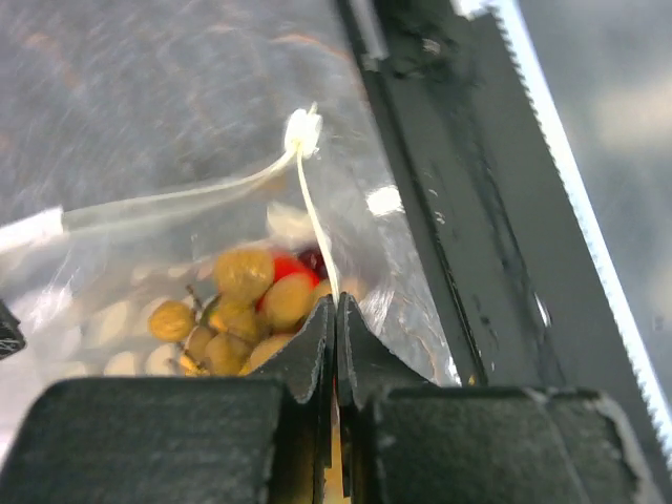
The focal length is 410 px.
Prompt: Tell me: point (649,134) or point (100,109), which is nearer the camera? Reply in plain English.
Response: Point (649,134), by the look of it.

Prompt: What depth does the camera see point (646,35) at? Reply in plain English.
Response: Around 13.5 inches.

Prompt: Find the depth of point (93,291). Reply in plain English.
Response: I'd say 15.3 inches.

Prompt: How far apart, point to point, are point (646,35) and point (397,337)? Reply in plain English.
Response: About 13.1 inches.

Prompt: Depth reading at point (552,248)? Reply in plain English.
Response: About 13.5 inches from the camera.

